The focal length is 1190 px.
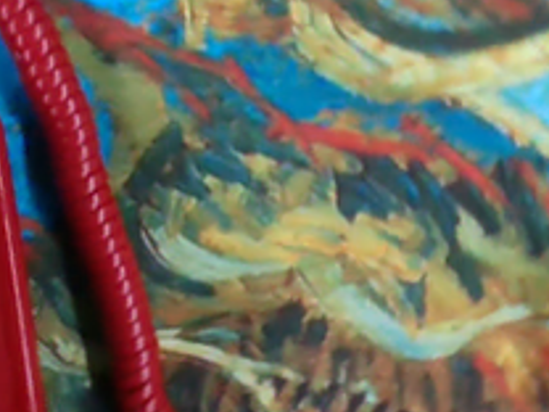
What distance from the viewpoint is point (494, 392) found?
14.78 inches

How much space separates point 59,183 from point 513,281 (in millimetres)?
140

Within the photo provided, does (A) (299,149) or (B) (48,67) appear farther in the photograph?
(A) (299,149)

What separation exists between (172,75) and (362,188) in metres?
0.07

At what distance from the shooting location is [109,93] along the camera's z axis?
34.4cm

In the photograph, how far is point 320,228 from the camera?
35.9cm

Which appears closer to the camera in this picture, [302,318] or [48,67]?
[48,67]

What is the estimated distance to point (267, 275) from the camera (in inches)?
14.17

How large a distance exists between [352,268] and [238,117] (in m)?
0.06

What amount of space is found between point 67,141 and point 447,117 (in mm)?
112

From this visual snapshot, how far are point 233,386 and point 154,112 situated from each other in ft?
0.29

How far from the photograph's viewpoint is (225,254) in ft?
1.17

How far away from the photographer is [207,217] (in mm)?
354

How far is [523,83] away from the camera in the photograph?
358 mm

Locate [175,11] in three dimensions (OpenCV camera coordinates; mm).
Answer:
(-28, -56, 341)

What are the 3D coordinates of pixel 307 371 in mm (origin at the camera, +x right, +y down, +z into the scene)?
(10, 50, 367)

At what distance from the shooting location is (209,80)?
13.64 inches

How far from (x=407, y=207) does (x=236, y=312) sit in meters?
0.06

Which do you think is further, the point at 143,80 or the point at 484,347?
the point at 484,347

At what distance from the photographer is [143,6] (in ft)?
1.12

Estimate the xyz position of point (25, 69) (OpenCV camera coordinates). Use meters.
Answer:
(-0.070, -0.038, 0.329)
